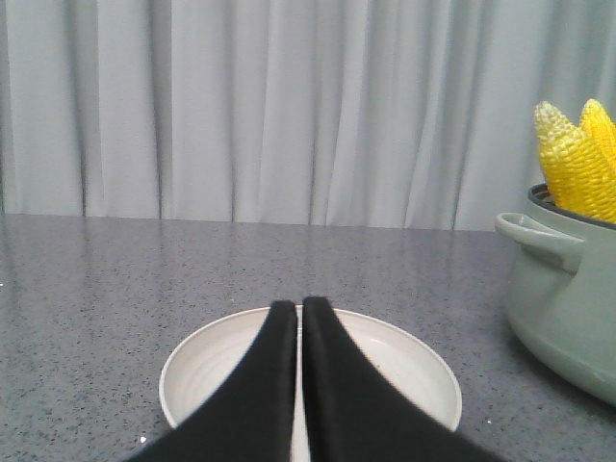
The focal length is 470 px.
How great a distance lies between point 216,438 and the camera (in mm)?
64

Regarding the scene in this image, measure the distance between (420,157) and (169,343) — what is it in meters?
0.507

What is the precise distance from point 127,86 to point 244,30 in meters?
0.198

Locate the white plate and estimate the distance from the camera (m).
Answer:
(404, 360), 0.365 m

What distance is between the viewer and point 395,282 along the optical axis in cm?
56.0

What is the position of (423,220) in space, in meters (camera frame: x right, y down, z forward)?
(0.207, 0.017, 0.794)

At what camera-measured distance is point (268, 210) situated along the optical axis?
0.787 meters

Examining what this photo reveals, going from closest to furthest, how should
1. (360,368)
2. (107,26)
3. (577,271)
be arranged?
(360,368), (577,271), (107,26)

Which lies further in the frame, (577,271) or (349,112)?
(349,112)

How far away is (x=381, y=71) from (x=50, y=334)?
0.573 m

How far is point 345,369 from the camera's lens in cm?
8.4

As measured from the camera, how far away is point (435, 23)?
0.712 metres

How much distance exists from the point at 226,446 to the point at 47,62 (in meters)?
0.798

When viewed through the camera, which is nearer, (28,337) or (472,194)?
(28,337)

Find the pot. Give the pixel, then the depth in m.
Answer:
(569, 297), 0.338 m

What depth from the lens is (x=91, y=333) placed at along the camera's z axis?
41.7cm

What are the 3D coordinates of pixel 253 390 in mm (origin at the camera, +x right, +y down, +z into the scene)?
(-7, 29, 78)

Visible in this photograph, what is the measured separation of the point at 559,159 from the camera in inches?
13.93

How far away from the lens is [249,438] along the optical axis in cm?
6.4
